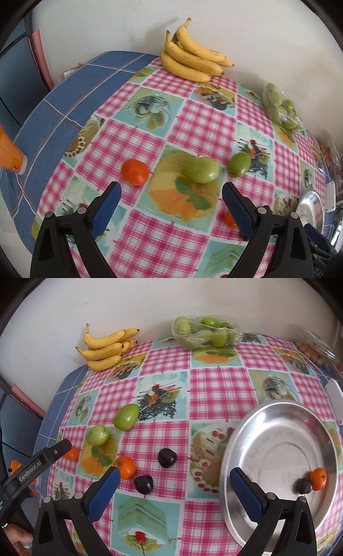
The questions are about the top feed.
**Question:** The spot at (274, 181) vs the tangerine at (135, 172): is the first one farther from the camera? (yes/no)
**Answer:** yes

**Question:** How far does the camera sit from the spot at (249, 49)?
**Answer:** 26.4 centimetres

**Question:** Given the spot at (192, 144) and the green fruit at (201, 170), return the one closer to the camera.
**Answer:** the green fruit at (201, 170)

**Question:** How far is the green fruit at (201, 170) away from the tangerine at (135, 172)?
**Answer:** 9.0 centimetres

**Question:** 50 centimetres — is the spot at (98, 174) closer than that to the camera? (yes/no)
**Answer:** yes

